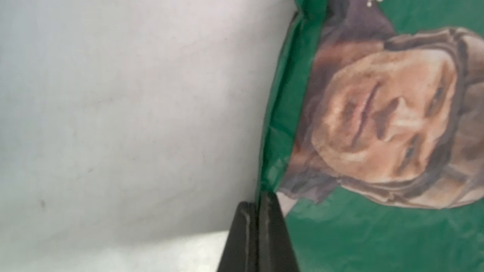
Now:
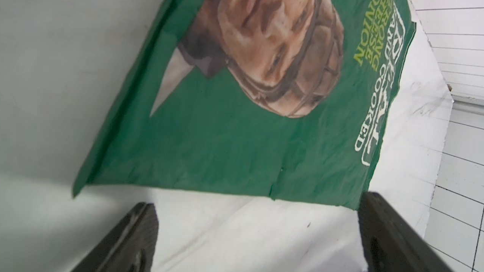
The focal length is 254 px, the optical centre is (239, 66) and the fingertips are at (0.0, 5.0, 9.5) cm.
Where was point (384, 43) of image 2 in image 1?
out of view
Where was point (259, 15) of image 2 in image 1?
[370, 127]
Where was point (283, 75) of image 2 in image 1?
[427, 164]
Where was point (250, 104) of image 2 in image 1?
[381, 208]
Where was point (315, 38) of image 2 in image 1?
[470, 102]
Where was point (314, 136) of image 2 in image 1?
out of view
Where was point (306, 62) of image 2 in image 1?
[463, 136]
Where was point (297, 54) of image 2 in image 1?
[442, 134]
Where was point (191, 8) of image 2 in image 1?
[281, 158]
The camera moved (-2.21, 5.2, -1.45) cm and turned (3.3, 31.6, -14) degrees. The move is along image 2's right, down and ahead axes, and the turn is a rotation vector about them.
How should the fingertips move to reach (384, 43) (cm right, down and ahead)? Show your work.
Same point in image 1: out of view, so can't triangulate
Estimated depth ≈ 20.4 cm
Right of the camera ≈ 11.6 cm
Down from the camera ≈ -1.7 cm
From the fingertips = (right, down, depth) - fingertips = (11.6, -1.7, 20.4) - (0.0, 5.0, 9.5) = (11.6, -6.7, 10.9) cm
Between the fingers? no
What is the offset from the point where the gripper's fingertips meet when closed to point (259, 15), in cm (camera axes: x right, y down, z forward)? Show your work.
Same point in image 1: (370, 127)
Lens distortion: small
With the camera's turn undone = (370, 127) rotated by (-3.3, -31.6, 14) degrees = (203, 147)
Shift in y = 147 - 15 = 132 px
Pixels from centre = 147 - 66 = 81 px
Depth = (focal length · move down - pixels from centre · move ahead) / shift = (254 · 5.2 - 81 · (-1.45)) / 132 = (1320.8 - (-117.45)) / 132 = 1438.25 / 132 = 10.9 cm
Right of the camera ≈ 0.8 cm
Down from the camera ≈ -2.0 cm
From the fingertips = (right, down, depth) - fingertips = (0.8, -2.0, 10.9) - (0.0, 5.0, 9.5) = (0.8, -7.0, 1.4) cm
Between the fingers? no
